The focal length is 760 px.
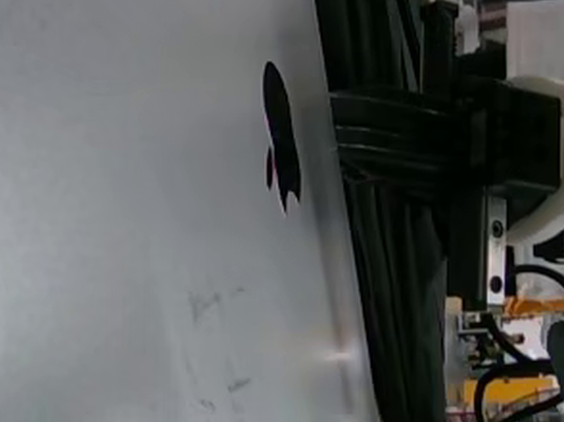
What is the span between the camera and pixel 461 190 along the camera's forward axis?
0.939 ft

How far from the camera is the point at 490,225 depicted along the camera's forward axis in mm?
276

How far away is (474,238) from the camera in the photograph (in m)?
0.277

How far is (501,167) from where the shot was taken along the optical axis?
267 millimetres

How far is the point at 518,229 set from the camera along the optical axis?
0.935 feet

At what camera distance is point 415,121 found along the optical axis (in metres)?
0.286

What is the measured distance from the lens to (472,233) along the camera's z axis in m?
0.277
